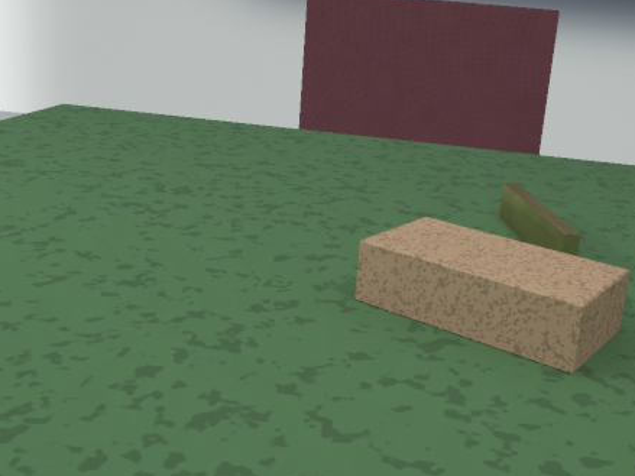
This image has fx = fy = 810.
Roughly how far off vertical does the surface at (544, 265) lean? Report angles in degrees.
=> 90 deg.
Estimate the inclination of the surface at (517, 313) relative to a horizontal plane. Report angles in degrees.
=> 90 deg.
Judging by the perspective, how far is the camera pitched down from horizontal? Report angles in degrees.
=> 18 deg.
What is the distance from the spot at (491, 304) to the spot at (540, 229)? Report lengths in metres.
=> 0.14 m.
